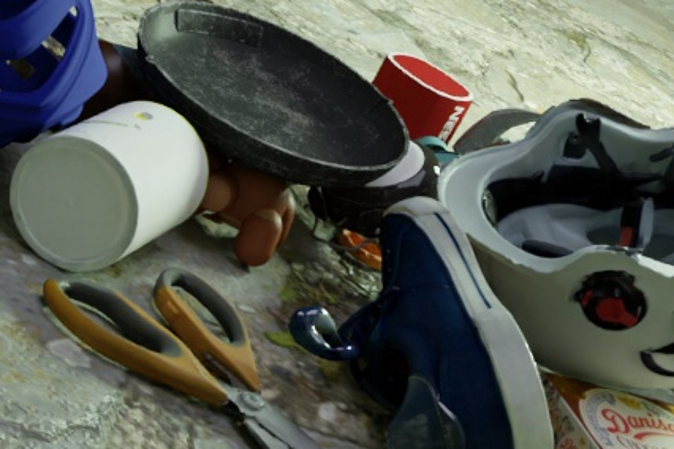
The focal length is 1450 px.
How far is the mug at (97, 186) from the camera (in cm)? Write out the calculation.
Opposite edges: (18, 231), (200, 139)
Real span: about 12.1 cm
Span in pixels = sqrt((200 - 18)^2 + (231 - 139)^2) = 204 px
Depth = focal length * real span / span in pixels = 1450 * 12.1 / 204 = 86.0 cm
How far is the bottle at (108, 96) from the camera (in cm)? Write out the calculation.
Opposite edges: (10, 63), (165, 102)
Real span: about 11.1 cm
Span in pixels = sqrt((165 - 10)^2 + (102 - 63)^2) = 160 px
Depth = focal length * real span / span in pixels = 1450 * 11.1 / 160 = 100.6 cm
